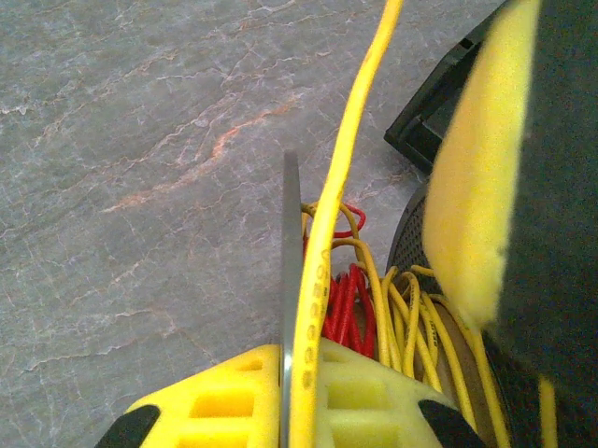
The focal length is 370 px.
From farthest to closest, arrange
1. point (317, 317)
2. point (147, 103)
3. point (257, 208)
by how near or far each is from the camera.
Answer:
point (147, 103)
point (257, 208)
point (317, 317)

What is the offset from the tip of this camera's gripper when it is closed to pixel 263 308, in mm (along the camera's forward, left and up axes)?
(167, 23, -25)

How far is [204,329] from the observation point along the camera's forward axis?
0.837ft

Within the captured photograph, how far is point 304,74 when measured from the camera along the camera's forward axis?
314 mm

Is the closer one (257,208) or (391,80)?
(257,208)

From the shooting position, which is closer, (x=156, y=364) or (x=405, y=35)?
(x=156, y=364)

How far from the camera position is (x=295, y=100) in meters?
0.307

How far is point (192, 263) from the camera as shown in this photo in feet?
0.876

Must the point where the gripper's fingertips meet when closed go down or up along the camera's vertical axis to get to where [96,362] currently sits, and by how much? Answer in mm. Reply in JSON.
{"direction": "down", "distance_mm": 59}

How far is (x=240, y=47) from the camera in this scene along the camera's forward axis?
31.9 cm

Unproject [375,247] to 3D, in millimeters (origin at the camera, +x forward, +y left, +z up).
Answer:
(275, -60, -17)

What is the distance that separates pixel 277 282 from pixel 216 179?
3.64 inches

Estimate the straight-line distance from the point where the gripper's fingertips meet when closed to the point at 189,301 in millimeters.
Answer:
184

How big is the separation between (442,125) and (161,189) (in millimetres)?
231

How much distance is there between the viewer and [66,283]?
26.0 centimetres

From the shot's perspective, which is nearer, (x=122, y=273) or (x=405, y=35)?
(x=122, y=273)

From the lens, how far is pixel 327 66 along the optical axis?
0.317 meters

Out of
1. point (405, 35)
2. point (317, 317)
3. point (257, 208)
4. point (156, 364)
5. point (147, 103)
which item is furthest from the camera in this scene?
point (405, 35)

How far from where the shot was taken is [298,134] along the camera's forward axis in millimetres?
298

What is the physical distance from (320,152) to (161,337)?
182 mm

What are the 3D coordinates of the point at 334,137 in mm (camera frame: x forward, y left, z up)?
(298, -32, 71)

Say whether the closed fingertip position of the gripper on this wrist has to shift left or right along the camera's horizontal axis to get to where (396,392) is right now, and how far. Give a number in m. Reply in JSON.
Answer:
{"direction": "right", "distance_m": 0.017}

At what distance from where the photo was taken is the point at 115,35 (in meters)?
0.318

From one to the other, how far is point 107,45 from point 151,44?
0.123ft

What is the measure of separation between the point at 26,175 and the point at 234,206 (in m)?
0.163

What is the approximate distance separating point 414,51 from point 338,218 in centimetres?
17.2

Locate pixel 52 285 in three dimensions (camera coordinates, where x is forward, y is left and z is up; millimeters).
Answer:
(259, 172, -43)
